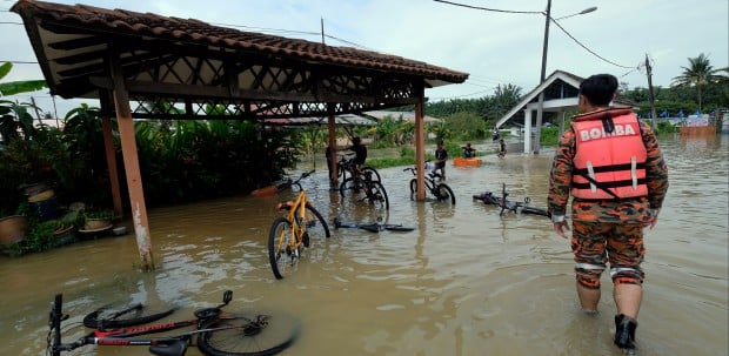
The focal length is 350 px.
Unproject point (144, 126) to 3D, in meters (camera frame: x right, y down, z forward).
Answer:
(-6.20, -1.46, 9.90)

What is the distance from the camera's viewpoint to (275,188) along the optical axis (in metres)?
11.3

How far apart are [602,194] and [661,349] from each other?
128 centimetres

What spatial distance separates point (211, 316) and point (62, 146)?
7581 millimetres

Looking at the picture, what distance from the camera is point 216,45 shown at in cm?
457

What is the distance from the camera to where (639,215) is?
104 inches

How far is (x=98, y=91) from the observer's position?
25.5 feet

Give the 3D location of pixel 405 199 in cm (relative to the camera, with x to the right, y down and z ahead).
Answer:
(109, 57, 949)

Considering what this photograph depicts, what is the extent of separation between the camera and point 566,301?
354cm

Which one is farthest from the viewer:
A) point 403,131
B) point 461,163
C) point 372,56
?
point 403,131

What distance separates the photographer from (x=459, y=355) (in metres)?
2.82

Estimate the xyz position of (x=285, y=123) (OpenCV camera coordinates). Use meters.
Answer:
(-3.15, -2.14, 13.94)

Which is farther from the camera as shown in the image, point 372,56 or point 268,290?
point 372,56

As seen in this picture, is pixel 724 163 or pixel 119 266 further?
pixel 724 163

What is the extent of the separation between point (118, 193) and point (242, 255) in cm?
486

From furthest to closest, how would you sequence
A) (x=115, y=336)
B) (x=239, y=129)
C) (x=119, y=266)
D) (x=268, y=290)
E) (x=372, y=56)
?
(x=239, y=129) → (x=372, y=56) → (x=119, y=266) → (x=268, y=290) → (x=115, y=336)

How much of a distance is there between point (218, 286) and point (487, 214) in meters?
5.32

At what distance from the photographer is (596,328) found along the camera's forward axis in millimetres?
3012

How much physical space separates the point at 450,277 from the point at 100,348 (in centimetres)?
360

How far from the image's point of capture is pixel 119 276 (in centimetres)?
484

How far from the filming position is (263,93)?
228 inches

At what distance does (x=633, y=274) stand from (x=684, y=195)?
7.67m

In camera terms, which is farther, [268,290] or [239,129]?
[239,129]
